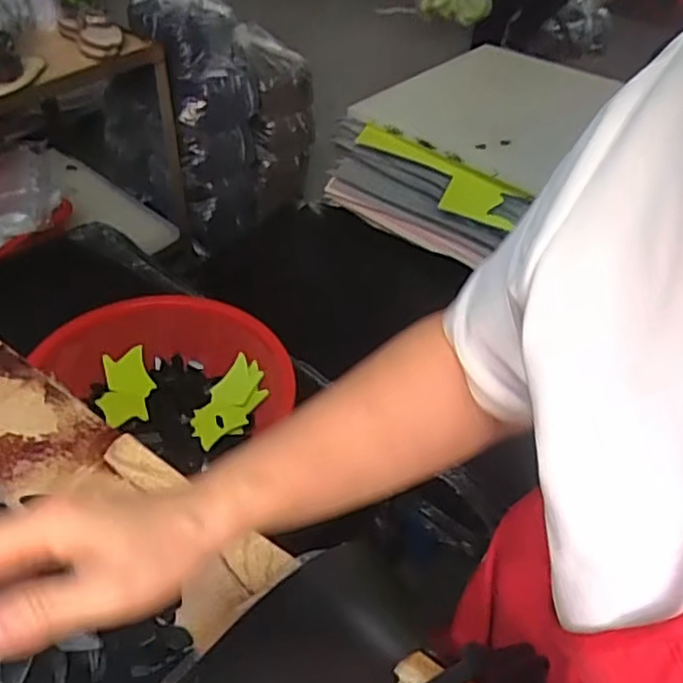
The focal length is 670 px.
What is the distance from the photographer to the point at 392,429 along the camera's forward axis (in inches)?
14.99

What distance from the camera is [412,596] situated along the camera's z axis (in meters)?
1.212

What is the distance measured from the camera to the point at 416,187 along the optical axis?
63.33 inches

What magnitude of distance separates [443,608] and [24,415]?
0.901 m

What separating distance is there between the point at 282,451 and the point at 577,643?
16.7 centimetres

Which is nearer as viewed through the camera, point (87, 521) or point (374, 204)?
point (87, 521)

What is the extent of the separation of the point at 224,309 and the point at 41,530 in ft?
2.627

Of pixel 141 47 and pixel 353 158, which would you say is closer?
pixel 141 47

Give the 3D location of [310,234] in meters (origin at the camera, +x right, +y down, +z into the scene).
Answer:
(-0.077, -0.270, 1.679)

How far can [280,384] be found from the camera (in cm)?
106.3

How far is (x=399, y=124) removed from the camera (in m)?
1.674

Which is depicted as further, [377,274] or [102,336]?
[377,274]

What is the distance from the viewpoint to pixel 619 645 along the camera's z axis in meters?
0.260

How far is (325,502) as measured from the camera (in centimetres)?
37.1

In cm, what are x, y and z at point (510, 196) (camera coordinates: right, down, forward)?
(40.0, -34.2, 157.2)

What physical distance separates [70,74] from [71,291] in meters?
0.438

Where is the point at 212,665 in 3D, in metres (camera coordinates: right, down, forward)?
(-0.074, 0.186, 0.383)

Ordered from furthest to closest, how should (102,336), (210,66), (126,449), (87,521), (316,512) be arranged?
1. (210,66)
2. (102,336)
3. (126,449)
4. (316,512)
5. (87,521)

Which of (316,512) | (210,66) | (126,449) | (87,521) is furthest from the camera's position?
(210,66)

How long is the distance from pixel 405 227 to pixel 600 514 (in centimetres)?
145.0

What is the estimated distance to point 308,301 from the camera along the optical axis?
1689mm

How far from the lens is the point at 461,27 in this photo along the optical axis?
2.448 meters

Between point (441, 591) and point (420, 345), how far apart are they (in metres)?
0.940
